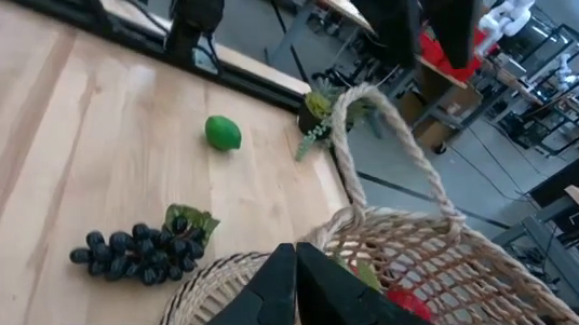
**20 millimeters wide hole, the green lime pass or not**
no

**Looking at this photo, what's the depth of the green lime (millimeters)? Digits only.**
560

